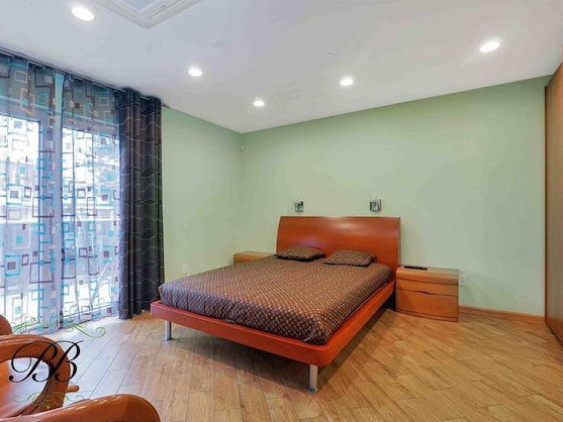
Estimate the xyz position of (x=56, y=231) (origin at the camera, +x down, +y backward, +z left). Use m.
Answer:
(0.21, -2.65, 2.25)

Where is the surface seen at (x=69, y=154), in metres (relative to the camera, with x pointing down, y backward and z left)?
(-0.58, -2.75, 2.20)

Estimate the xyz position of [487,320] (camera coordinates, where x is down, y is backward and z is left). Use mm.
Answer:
(1205, -3087, -2262)

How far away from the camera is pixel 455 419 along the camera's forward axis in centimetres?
163

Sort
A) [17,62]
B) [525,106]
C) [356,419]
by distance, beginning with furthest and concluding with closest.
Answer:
[525,106] → [17,62] → [356,419]

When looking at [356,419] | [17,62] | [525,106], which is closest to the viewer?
[356,419]

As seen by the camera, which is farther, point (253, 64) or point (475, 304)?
point (475, 304)

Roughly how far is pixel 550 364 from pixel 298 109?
3.59m

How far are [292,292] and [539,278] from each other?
270 cm

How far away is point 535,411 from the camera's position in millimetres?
1710

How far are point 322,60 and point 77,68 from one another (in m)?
2.42

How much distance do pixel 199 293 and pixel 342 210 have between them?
96.9 inches

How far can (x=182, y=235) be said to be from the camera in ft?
12.9

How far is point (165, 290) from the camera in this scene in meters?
2.55

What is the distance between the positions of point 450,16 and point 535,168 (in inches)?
79.2

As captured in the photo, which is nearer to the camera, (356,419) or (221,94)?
(356,419)

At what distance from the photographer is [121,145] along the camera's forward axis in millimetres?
3143

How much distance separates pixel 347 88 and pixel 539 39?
160 cm

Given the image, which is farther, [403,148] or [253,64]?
[403,148]

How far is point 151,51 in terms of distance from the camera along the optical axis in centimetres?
238

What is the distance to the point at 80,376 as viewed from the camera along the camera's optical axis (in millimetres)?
1960

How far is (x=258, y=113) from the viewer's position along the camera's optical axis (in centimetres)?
398

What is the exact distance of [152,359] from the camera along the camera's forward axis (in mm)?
2218
